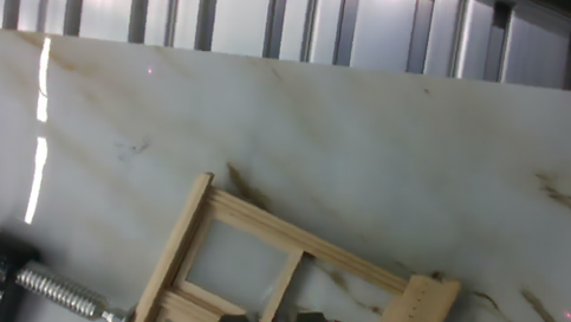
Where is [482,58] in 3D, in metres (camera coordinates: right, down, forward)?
(0.106, -0.055, 0.289)

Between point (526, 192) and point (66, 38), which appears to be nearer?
point (526, 192)

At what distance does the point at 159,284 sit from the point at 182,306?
0.061ft

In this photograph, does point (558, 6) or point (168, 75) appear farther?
point (168, 75)

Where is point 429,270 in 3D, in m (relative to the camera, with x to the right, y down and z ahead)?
(0.079, 0.060, 0.292)

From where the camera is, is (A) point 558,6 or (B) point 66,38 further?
(B) point 66,38

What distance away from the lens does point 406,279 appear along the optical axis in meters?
0.29

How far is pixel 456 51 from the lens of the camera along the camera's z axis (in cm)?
29.1

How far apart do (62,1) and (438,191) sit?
24.2 cm

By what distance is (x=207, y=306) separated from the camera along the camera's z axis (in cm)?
29.5

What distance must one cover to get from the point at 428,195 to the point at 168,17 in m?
0.18

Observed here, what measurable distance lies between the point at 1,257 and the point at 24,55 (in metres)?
0.12

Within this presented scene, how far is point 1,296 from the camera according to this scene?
0.30 meters

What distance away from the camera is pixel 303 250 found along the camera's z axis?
11.36 inches

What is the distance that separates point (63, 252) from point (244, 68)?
0.15m

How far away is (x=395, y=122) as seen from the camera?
29.3 cm

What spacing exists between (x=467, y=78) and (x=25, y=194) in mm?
264

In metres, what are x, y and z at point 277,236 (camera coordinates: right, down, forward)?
(-0.004, 0.041, 0.288)

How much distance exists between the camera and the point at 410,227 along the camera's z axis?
293 millimetres

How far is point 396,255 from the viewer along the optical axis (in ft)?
0.96

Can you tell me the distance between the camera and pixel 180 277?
299mm
